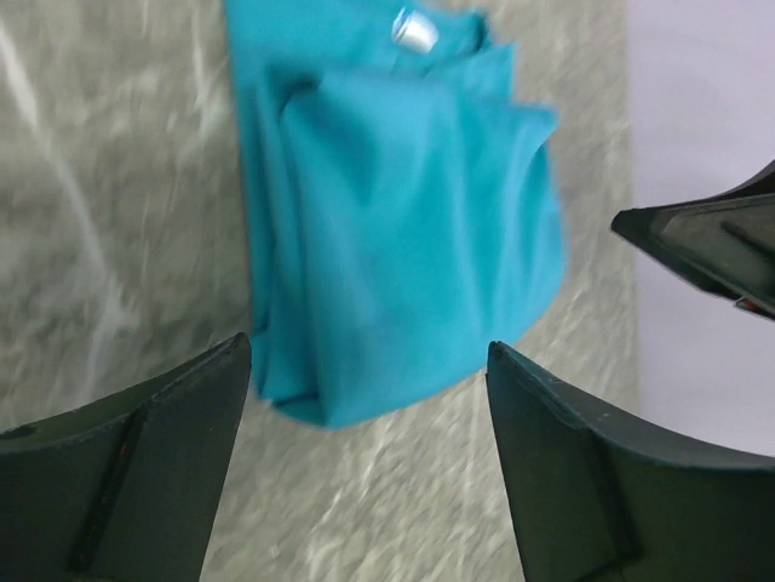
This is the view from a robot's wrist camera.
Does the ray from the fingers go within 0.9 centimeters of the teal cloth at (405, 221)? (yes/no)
No.

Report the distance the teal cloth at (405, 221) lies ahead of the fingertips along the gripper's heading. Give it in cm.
Roughly 8.1 centimeters.

